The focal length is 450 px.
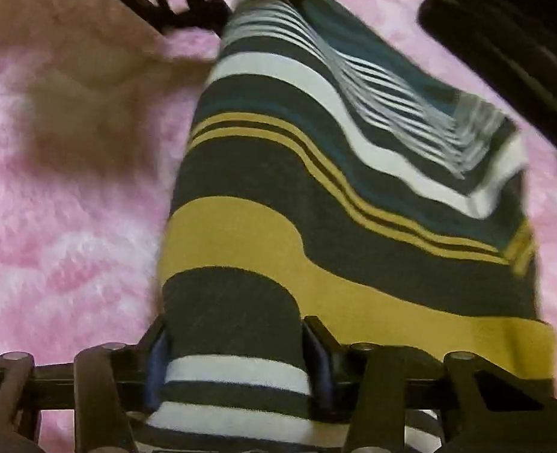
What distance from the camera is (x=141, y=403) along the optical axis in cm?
8.7

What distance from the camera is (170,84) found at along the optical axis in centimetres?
22.8

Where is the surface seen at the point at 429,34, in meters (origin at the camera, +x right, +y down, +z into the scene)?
(0.148, -0.181, 0.382)

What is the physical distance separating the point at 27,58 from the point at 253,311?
0.19m

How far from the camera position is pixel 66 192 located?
0.18 m

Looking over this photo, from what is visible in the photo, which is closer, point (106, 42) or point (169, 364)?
point (169, 364)

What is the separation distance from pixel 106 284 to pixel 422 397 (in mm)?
135

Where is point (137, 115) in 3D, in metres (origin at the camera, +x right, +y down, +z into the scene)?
(-0.071, -0.056, 0.212)

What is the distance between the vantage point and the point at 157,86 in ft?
0.74

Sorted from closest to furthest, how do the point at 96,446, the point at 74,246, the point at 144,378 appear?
1. the point at 96,446
2. the point at 144,378
3. the point at 74,246

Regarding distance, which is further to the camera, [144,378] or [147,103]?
[147,103]

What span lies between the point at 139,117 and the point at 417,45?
0.27m

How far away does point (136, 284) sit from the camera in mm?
181

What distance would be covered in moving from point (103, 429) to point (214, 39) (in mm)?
243

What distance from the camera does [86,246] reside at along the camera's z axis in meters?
0.18

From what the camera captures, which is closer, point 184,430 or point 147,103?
point 184,430

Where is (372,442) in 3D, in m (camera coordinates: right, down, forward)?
(0.015, 0.033, 0.061)

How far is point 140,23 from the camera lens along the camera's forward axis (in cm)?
23.8

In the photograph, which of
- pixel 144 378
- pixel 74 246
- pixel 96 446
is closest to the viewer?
pixel 96 446

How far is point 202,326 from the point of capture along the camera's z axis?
10.4 cm

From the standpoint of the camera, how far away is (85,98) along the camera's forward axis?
20.4 centimetres

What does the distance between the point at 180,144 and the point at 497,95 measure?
1.055 feet

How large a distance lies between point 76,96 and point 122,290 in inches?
4.04
